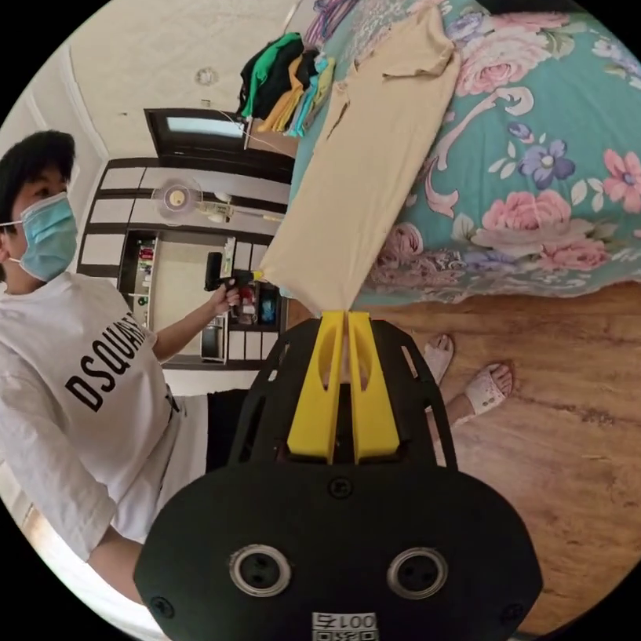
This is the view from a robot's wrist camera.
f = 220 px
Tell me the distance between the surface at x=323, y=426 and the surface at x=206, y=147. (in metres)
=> 3.58
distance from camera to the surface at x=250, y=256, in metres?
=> 2.92
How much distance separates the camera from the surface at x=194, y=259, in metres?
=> 2.94
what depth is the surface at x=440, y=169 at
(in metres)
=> 0.17
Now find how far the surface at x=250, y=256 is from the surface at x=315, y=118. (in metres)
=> 2.39
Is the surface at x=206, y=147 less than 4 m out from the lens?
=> Yep.
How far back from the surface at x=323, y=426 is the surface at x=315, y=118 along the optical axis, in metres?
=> 0.66
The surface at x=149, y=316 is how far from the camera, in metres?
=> 2.63
